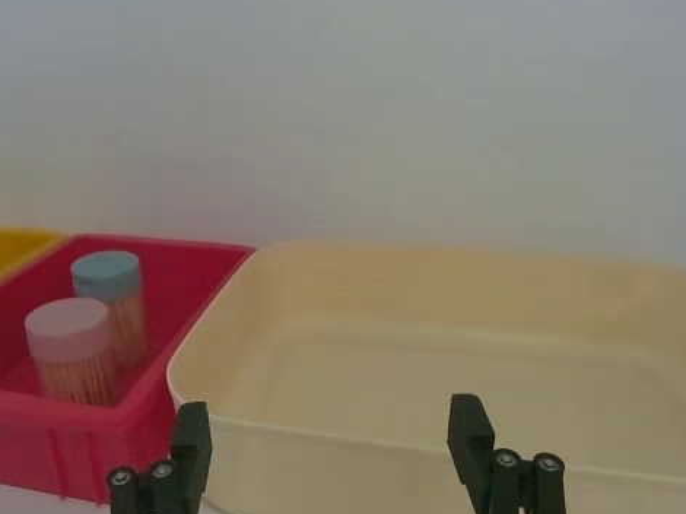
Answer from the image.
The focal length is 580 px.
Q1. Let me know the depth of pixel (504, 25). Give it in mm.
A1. 475 millimeters

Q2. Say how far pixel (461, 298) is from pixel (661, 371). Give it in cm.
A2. 16.3 centimeters

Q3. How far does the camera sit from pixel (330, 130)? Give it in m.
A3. 0.521 meters

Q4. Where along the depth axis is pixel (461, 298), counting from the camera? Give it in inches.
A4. 19.7 inches

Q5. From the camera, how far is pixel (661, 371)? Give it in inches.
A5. 18.3 inches

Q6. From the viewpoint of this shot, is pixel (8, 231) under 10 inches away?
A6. nope

